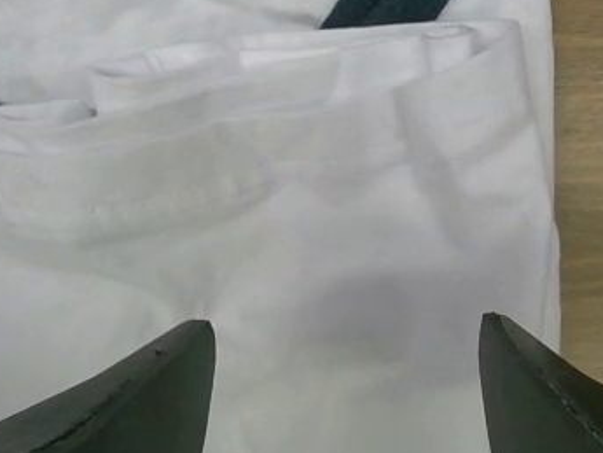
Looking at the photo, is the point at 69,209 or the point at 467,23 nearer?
the point at 467,23

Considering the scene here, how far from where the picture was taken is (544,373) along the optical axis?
103 millimetres

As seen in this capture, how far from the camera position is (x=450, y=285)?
0.676 feet

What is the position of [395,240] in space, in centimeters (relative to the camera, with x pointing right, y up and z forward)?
(2.8, -0.4, 20.5)

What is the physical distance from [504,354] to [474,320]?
0.086 metres

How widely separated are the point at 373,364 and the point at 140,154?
9.4 centimetres

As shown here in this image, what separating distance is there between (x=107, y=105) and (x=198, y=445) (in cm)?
10.9

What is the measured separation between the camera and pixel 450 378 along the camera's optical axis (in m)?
0.210

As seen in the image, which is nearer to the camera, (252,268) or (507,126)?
(507,126)

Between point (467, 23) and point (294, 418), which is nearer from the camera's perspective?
point (467, 23)

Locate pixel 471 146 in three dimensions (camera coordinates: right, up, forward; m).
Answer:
(0.048, 0.023, 0.191)

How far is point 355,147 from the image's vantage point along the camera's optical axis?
201mm

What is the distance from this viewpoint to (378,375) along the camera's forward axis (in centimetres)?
21.4

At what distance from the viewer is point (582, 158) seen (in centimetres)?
19.6

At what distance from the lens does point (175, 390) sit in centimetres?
12.1

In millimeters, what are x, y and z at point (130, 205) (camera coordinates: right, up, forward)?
(-51, 6, 215)

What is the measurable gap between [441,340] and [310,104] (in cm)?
8.1

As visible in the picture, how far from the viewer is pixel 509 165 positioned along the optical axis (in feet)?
0.623

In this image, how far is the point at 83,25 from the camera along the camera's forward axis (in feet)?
0.722

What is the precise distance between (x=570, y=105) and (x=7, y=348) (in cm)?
19.5

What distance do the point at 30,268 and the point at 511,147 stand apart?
0.152 m
